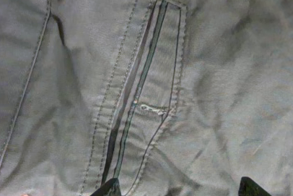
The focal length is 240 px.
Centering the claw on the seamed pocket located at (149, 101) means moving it 2.3 cm left and 0.3 cm up.
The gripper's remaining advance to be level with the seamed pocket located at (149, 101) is 8.1 cm.
